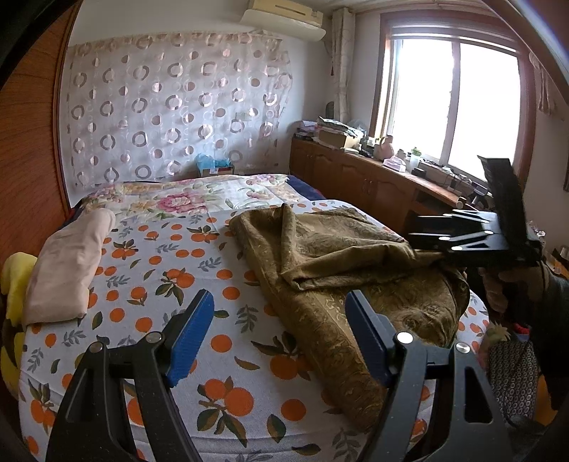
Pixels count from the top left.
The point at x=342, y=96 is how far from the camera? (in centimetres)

182.4 centimetres

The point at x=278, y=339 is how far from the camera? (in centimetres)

20.2 centimetres

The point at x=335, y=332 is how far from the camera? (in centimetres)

17.5 centimetres

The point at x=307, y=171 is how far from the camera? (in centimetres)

212.2 centimetres

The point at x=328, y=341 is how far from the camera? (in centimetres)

17.1 centimetres

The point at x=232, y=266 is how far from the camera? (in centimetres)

28.9 centimetres

